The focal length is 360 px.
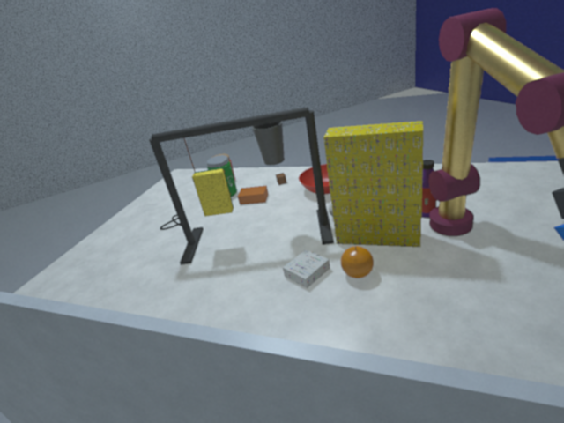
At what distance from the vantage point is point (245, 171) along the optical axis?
1375mm

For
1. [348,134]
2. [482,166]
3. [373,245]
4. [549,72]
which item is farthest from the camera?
[482,166]

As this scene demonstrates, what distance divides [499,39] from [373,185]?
0.330 meters

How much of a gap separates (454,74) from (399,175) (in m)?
0.210

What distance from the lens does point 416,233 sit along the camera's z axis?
0.796 m

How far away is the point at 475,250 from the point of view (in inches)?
30.34

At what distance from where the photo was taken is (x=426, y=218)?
0.905 meters

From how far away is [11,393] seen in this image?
0.805m

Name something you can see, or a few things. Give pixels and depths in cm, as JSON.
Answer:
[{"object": "block", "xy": [253, 195], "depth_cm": 111.7}, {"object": "sponge", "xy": [213, 192], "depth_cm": 87.0}, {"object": "box", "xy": [306, 268], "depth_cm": 77.6}, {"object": "cup", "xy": [270, 142], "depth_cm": 82.3}]

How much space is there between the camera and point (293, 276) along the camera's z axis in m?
0.776

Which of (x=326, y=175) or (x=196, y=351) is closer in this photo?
(x=196, y=351)

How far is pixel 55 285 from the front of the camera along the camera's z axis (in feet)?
3.061

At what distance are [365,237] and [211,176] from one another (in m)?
0.391

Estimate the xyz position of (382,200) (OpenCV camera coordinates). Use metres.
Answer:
(0.219, -0.024, 0.777)

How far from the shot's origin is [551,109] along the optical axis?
1.478 ft

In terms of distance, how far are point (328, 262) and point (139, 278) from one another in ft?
1.558

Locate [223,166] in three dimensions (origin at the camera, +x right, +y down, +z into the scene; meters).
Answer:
(-0.187, -0.145, 1.145)

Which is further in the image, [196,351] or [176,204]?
[176,204]
